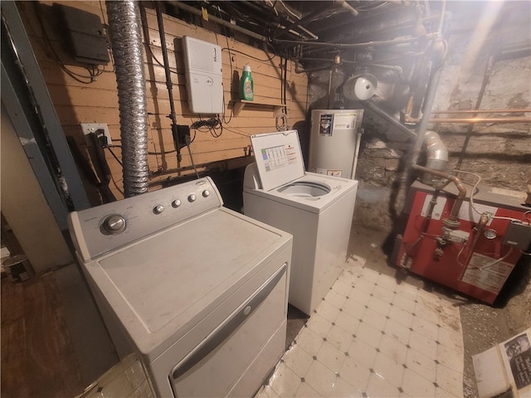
the gray electrical box seen at (84, 35) length: 0.35 m
